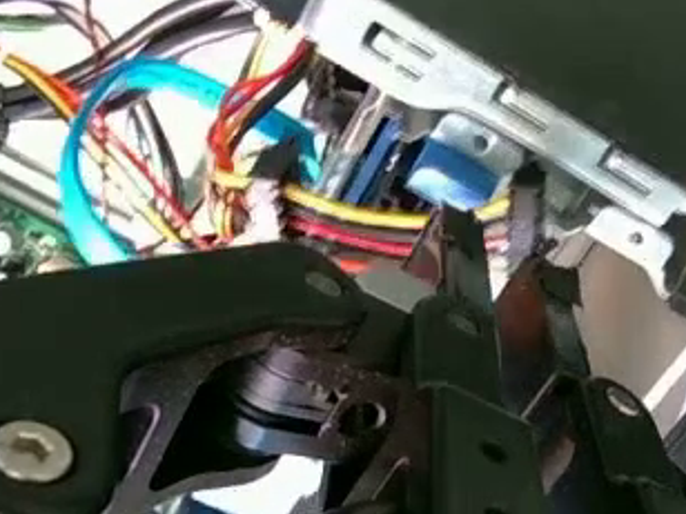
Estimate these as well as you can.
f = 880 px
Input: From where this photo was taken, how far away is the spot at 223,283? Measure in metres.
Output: 0.103 metres.
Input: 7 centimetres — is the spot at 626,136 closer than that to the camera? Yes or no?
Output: No.
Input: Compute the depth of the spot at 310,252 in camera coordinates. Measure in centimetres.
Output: 11.7 centimetres.
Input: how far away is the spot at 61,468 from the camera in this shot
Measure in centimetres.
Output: 7.0 centimetres.
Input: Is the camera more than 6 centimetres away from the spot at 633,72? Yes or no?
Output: Yes.
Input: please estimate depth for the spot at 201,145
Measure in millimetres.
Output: 323 millimetres.
